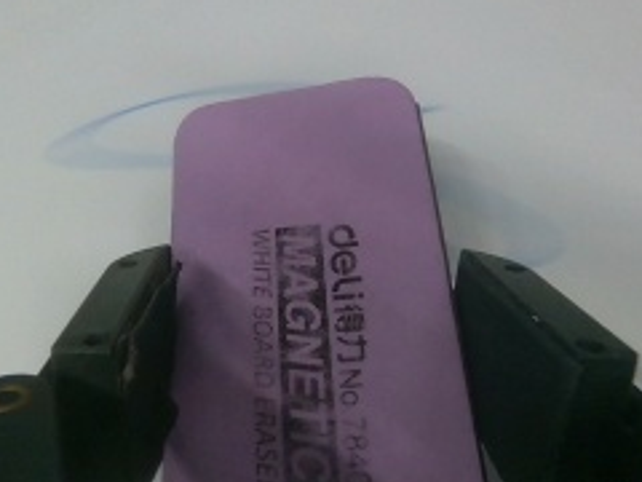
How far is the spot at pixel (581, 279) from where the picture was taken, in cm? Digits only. 13.0
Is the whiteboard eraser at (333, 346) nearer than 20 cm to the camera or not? Yes
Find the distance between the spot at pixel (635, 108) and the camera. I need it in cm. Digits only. 14.8
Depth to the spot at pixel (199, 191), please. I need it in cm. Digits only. 9.7
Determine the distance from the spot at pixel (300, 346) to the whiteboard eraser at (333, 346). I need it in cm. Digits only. 0.5
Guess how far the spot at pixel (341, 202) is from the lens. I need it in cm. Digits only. 9.4
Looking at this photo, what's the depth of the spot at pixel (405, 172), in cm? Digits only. 9.5
